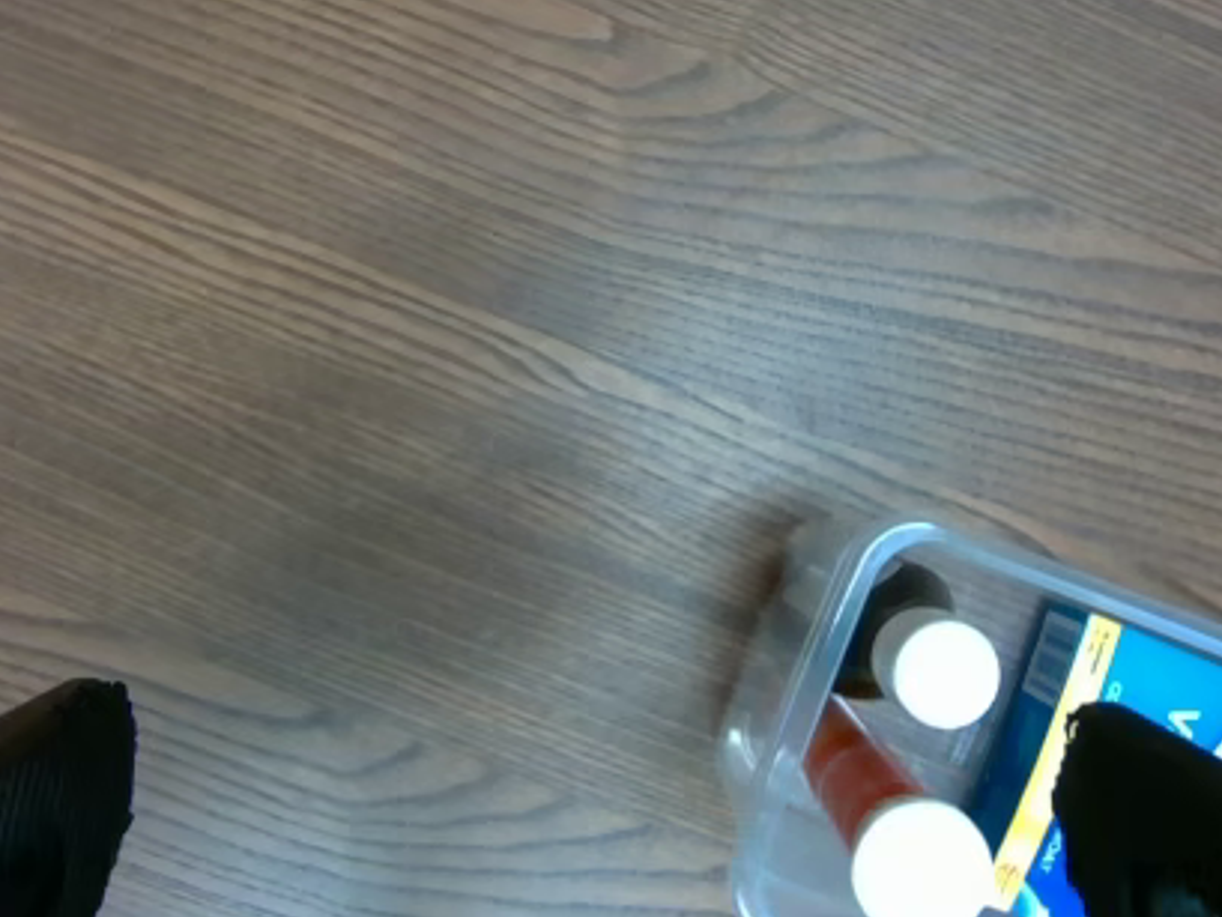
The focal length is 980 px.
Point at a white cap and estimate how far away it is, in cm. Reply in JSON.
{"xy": [936, 661], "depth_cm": 26.1}
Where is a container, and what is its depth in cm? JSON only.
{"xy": [790, 870], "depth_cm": 37.7}
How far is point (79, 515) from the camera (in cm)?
35.9
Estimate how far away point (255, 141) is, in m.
0.363
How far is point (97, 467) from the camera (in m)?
0.359
